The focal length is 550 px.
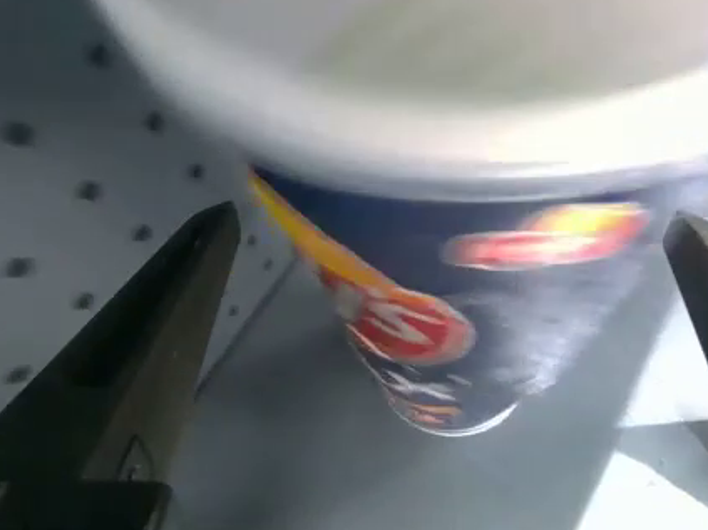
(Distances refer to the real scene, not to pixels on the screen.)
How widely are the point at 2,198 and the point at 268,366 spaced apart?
130 millimetres

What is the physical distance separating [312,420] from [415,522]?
2.22 inches

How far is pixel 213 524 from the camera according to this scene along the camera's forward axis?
21.3 centimetres

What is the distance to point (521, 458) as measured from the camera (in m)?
0.21

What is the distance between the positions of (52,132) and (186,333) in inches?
2.46

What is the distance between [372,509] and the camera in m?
0.21

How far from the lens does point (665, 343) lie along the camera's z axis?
222 mm

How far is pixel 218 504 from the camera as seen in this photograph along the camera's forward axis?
0.22 metres

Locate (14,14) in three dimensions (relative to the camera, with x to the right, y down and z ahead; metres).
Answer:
(-0.065, -0.048, 0.110)

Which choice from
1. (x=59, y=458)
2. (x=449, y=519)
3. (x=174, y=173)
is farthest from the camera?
(x=449, y=519)

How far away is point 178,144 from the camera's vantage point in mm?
160

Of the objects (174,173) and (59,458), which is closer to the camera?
(59,458)

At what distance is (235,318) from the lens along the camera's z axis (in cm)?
23.3

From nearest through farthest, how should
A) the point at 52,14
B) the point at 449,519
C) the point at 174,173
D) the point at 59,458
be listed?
the point at 59,458
the point at 52,14
the point at 174,173
the point at 449,519

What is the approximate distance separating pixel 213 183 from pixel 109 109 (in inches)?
1.84

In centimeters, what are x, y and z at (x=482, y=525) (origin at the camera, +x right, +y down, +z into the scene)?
(4.9, 9.9, 20.3)

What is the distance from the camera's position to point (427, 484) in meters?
0.21

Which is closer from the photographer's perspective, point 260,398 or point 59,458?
point 59,458

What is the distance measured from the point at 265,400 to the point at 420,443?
66mm

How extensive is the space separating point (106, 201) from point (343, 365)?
11.9 centimetres

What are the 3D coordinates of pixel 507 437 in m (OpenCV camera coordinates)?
(0.062, 0.069, 0.215)

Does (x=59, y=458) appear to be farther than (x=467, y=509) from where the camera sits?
No

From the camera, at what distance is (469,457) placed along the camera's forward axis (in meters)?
0.21
